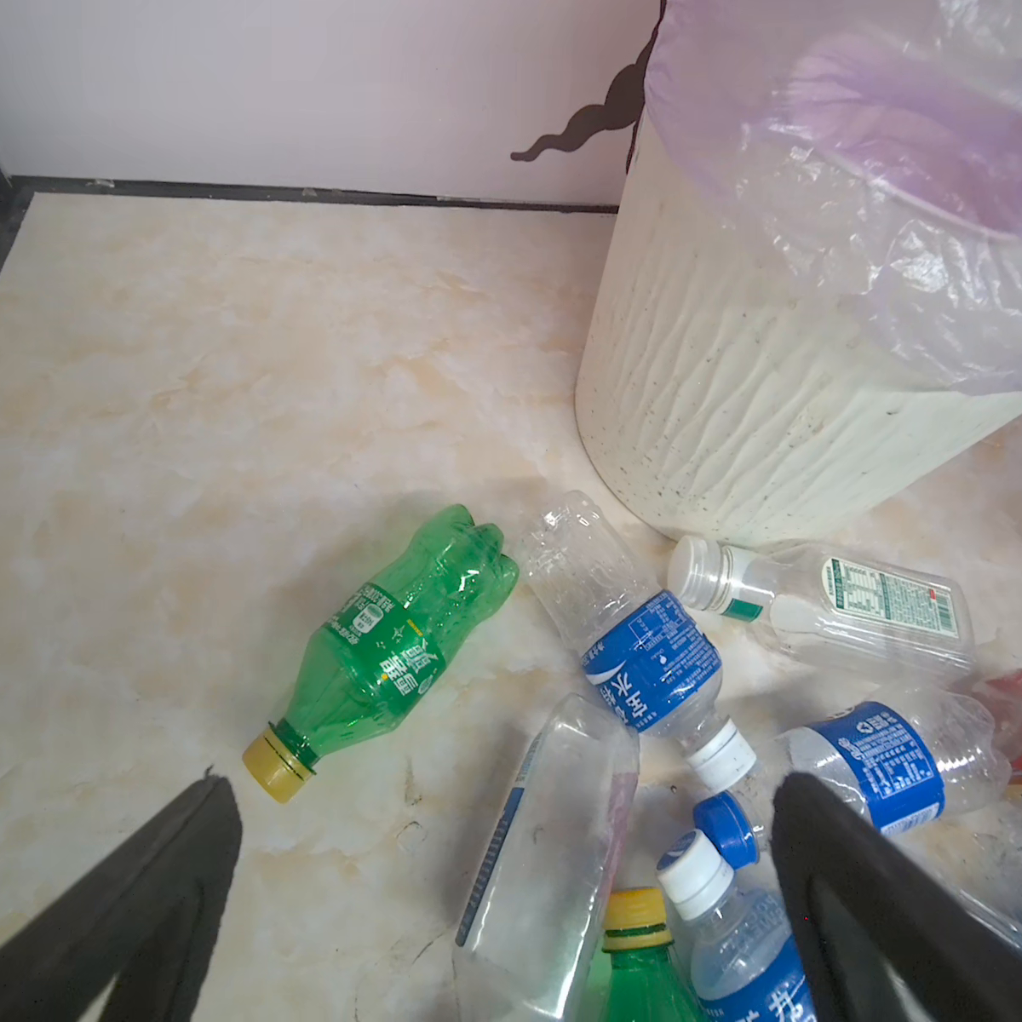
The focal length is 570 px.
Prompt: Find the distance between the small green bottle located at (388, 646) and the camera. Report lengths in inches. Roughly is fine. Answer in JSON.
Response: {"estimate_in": 11}

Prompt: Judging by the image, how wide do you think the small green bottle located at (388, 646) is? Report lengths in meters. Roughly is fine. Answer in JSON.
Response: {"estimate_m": 0.06}

